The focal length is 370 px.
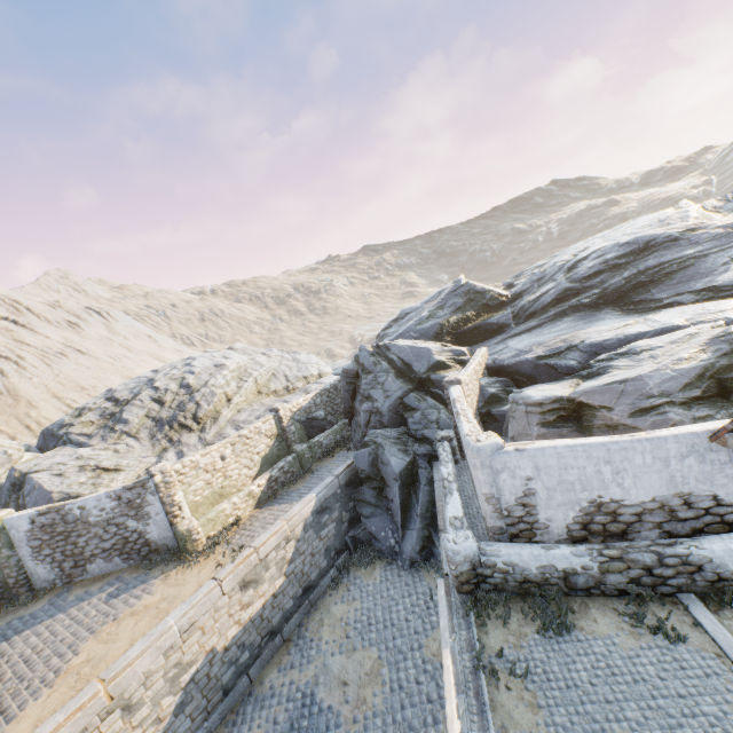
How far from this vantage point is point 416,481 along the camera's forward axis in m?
14.8

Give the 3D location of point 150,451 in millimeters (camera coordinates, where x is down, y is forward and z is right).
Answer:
(4354, 18703, -11017)

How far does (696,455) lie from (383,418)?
11.3 meters

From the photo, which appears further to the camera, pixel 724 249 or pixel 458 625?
pixel 724 249

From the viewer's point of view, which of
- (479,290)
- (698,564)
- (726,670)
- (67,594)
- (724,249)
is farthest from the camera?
(479,290)

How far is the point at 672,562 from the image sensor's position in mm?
6715

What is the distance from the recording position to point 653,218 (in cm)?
2022

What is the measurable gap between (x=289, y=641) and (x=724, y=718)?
37.2 feet

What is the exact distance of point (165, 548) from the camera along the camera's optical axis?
1341 centimetres

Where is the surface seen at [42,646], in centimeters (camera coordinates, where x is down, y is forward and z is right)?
(799, 1045, -923)

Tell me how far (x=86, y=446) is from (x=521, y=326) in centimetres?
2400

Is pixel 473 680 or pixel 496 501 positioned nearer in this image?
pixel 473 680

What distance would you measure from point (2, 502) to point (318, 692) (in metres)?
15.8

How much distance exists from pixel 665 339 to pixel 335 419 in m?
15.3

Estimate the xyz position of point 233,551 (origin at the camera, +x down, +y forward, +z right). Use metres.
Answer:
(6.22, 12.32, -4.49)

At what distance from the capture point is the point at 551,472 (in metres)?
7.46

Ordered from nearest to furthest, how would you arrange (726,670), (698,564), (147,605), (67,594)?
1. (726,670)
2. (698,564)
3. (147,605)
4. (67,594)

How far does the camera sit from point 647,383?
953cm

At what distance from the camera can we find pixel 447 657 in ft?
18.6

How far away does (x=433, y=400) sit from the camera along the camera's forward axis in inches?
648

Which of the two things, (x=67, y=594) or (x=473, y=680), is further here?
(x=67, y=594)

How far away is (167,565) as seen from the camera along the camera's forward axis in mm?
12773

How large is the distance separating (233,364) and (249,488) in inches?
486
